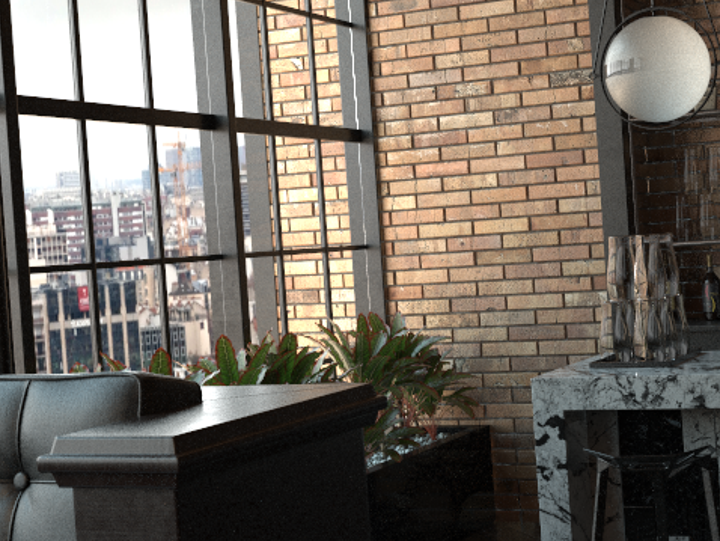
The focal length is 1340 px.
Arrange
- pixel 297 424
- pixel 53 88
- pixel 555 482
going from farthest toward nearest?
pixel 53 88
pixel 555 482
pixel 297 424

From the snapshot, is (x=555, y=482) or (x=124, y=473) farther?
(x=555, y=482)

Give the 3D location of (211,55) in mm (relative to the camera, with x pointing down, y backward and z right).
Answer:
(-859, -5413, -586)

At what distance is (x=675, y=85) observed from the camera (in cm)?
406

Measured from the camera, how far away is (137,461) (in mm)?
1472

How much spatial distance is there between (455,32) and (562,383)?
8.76 ft

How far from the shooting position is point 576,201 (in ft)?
19.8

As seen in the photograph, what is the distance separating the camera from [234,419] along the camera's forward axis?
1569 millimetres

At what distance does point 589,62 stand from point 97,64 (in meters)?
2.26

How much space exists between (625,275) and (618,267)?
35mm

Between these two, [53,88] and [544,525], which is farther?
[53,88]

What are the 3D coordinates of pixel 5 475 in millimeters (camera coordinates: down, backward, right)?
(261, -1763, -448)

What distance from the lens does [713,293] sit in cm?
588

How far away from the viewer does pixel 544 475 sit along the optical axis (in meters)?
4.09

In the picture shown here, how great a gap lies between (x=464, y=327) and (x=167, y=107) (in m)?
1.91

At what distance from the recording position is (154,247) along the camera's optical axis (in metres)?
5.07

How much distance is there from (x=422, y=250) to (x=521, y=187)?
60 cm

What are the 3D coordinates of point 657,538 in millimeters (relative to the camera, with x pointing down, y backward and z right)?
(845, -4141, 935)

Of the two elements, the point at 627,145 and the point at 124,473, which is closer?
the point at 124,473

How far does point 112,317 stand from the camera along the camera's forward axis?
15.9 ft

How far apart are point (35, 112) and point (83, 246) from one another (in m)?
0.49

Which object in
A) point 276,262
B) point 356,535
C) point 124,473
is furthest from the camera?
point 276,262

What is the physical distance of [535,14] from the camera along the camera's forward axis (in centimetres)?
607
